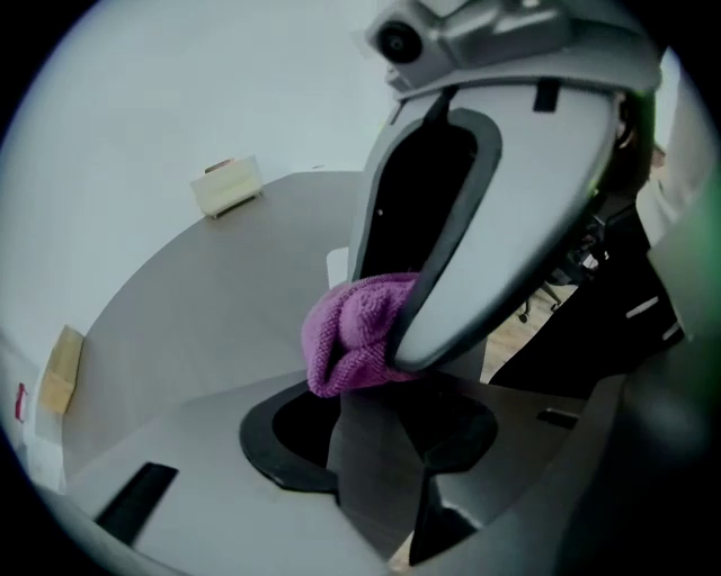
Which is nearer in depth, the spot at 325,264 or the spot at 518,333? the spot at 325,264
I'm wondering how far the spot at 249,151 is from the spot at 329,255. 656 mm
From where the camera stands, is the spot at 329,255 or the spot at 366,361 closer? the spot at 366,361
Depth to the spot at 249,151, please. 463 mm
